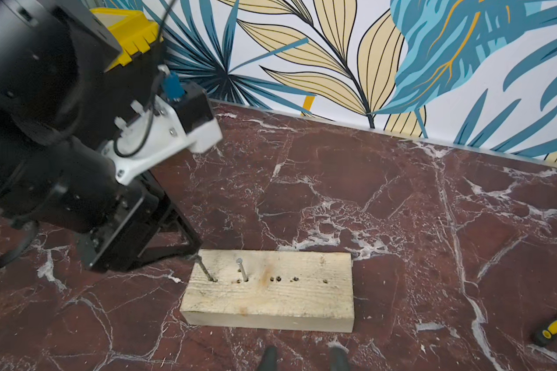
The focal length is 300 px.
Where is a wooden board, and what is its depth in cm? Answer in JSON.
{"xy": [283, 298], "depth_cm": 34.6}
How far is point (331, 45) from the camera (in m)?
0.57
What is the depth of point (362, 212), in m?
0.47
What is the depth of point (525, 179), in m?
0.50
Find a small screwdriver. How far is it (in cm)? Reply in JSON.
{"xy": [552, 329], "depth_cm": 33.3}
